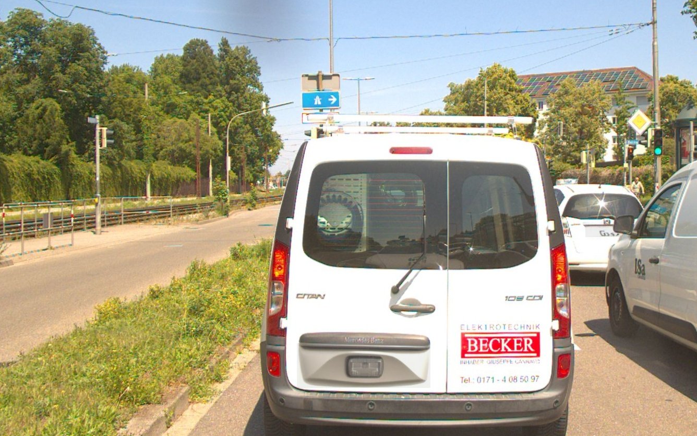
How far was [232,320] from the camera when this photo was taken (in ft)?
26.5

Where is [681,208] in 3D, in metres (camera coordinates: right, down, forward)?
(2.86, -0.07, 7.06)

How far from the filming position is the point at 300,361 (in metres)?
4.44

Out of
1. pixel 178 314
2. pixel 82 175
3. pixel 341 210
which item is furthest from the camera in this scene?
pixel 82 175

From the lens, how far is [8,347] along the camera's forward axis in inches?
324

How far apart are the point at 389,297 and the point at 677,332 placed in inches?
149

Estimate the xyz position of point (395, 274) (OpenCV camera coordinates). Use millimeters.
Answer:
(245, 278, 4399)

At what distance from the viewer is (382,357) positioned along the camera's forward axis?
169 inches

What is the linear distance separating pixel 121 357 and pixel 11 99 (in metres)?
64.1

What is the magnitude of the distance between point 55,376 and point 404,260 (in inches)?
117

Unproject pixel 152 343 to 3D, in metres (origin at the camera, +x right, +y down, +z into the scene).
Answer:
(-1.60, 0.98, 7.10)

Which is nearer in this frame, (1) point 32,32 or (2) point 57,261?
(2) point 57,261

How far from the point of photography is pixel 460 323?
14.4 feet

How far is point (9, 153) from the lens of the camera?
5581 centimetres

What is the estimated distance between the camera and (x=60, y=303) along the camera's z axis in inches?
449

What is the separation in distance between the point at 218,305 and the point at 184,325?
3.58 feet

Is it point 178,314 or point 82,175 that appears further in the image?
point 82,175

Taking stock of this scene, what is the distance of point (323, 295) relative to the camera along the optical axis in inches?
174

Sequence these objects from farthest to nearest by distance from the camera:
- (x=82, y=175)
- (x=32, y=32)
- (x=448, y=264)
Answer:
(x=32, y=32) > (x=82, y=175) > (x=448, y=264)

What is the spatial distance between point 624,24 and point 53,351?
119ft

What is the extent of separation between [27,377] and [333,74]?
23243mm

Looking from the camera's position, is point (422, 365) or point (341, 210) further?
point (341, 210)

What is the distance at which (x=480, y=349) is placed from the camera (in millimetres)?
4369
